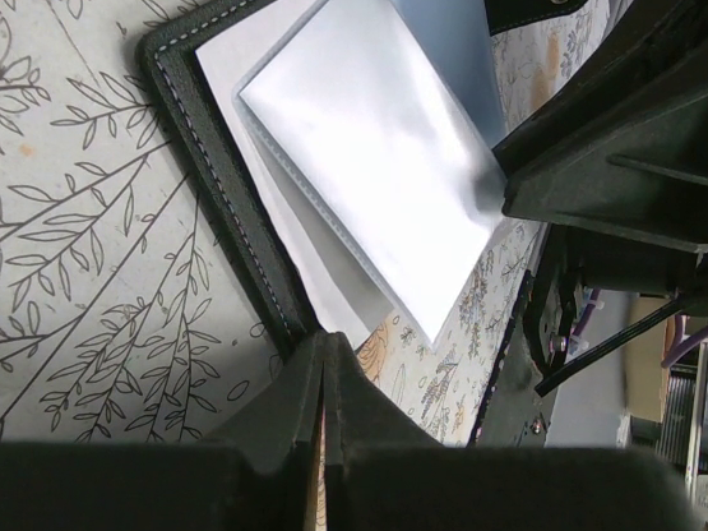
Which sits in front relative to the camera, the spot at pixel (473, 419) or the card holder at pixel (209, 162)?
the card holder at pixel (209, 162)
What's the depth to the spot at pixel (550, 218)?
17.7 cm
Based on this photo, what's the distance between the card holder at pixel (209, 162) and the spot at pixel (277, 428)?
5.9 cm
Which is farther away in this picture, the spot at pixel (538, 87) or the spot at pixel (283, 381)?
the spot at pixel (538, 87)
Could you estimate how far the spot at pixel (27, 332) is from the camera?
8.8 cm
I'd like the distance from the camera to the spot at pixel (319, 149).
13.9 cm
